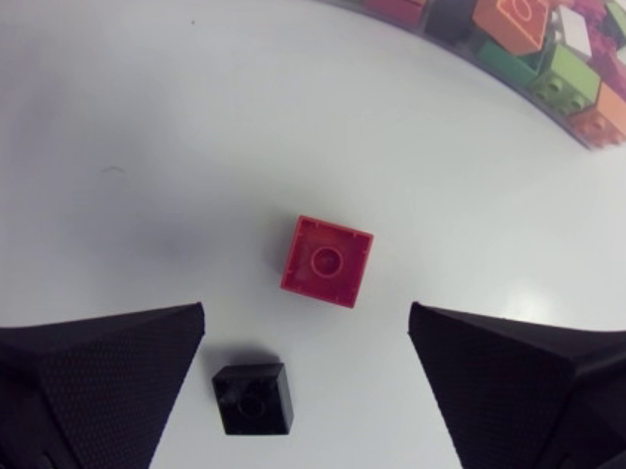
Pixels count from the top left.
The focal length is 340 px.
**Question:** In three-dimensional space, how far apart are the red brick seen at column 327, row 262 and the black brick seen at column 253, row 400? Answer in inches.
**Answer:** I'd say 2.8 inches.

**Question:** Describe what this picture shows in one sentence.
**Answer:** A red brick and a black brick lie on a white surface between two dark gripper fingers, with a pile of colourful toy bricks in the top right corner.

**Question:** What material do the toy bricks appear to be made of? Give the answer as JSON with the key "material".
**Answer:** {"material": "plastic"}

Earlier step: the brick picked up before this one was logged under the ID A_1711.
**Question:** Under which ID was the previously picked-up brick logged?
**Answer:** The previously picked-up brick was logged under the ID A_1711.

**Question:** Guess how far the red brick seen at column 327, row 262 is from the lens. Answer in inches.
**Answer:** I'd estimate 5.6 inches.

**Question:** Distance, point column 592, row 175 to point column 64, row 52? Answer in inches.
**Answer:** Looks like 14.9 inches.

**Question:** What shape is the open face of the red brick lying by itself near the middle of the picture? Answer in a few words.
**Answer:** Roughly square

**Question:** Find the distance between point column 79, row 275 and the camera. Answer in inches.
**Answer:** Roughly 6.8 inches.

